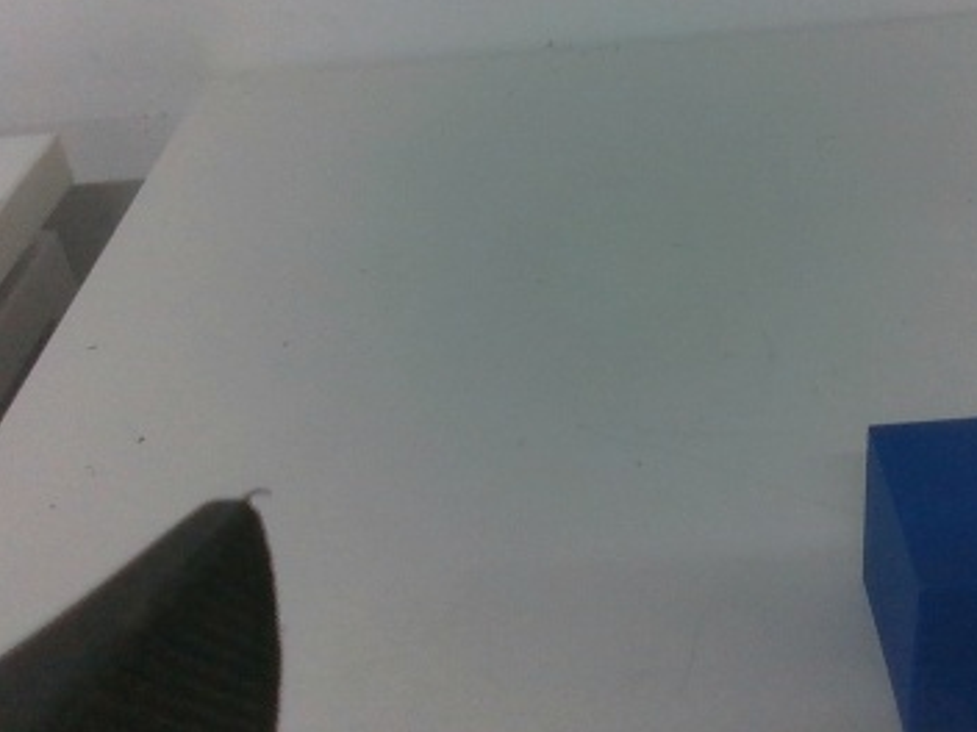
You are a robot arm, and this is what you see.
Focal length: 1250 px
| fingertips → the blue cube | 18 cm |
